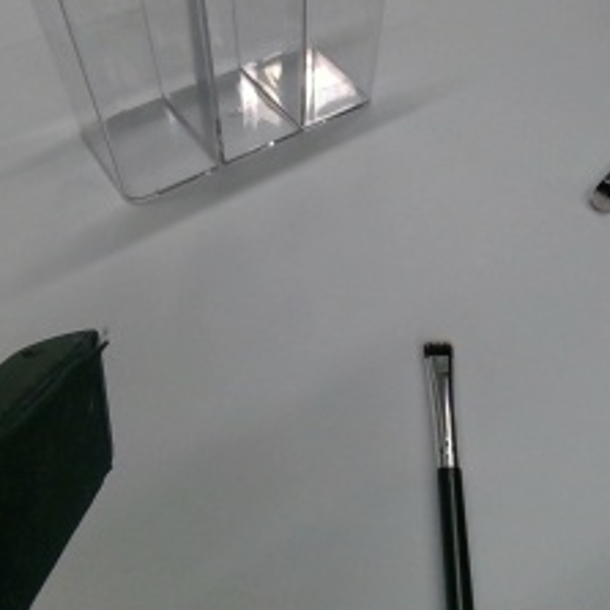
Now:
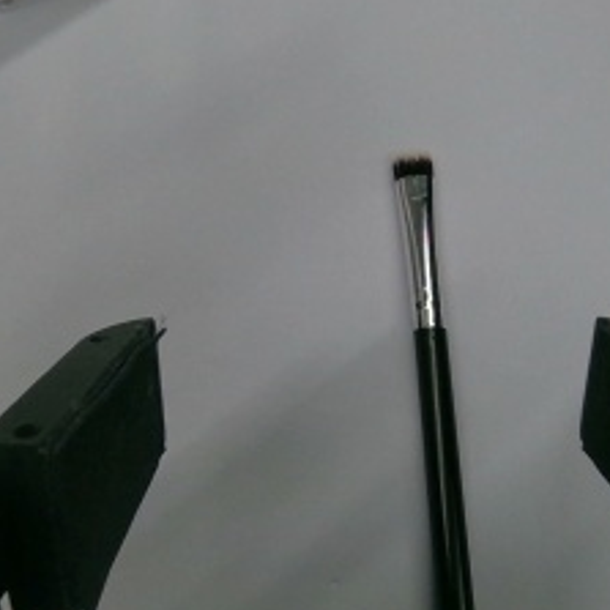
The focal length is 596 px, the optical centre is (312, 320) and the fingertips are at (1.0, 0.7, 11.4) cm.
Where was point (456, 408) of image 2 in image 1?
[471, 540]
